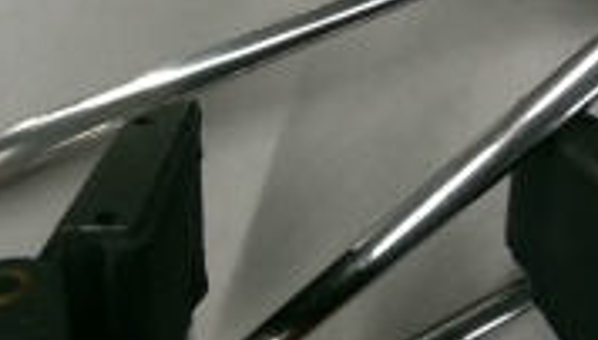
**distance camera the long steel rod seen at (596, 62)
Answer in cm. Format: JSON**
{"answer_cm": 8.0}

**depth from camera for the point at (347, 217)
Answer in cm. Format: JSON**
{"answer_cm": 12.5}

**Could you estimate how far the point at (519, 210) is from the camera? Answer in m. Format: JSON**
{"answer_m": 0.093}

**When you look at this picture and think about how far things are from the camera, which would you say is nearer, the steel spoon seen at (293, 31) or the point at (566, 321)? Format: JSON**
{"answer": "point at (566, 321)"}

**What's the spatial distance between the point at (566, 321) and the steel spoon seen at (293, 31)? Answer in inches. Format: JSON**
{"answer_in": 2.6}

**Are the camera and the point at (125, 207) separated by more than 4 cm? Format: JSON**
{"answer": true}

